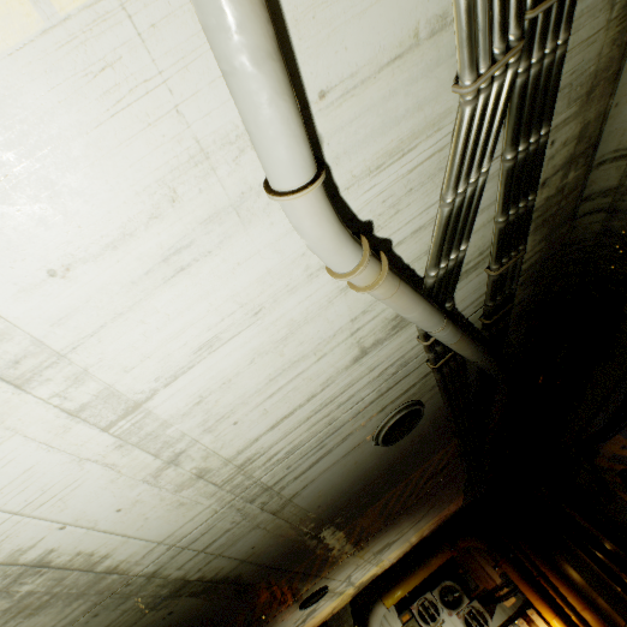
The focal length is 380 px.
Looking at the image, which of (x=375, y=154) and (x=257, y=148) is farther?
(x=375, y=154)

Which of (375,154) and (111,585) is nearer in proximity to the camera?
(375,154)

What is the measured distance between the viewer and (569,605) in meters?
10.5

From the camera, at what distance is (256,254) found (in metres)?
2.31

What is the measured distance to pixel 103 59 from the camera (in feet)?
4.69

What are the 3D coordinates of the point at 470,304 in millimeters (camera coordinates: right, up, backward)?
(1701, 82, -4306)

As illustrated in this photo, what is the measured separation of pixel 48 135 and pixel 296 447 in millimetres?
3431

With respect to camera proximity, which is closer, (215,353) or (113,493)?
(215,353)

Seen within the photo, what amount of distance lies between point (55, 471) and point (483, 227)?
3.84 metres

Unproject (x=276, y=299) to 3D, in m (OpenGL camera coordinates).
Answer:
(-0.25, 0.09, -2.62)

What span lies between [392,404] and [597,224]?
3.11 metres

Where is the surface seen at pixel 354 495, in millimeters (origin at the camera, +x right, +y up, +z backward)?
(663, -2969, -6116)

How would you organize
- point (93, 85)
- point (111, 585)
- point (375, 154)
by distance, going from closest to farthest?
point (93, 85) → point (375, 154) → point (111, 585)

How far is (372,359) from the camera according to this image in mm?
3835

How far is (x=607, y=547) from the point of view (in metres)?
9.88

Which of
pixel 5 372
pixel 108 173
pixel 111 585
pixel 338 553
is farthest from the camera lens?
pixel 338 553

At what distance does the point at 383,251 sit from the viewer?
296 cm

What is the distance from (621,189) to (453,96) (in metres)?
2.91

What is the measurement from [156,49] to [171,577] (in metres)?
5.00

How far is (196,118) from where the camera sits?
172cm

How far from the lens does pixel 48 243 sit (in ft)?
5.40

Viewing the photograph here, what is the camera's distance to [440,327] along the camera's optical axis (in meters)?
3.59

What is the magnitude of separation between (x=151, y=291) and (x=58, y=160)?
743 millimetres
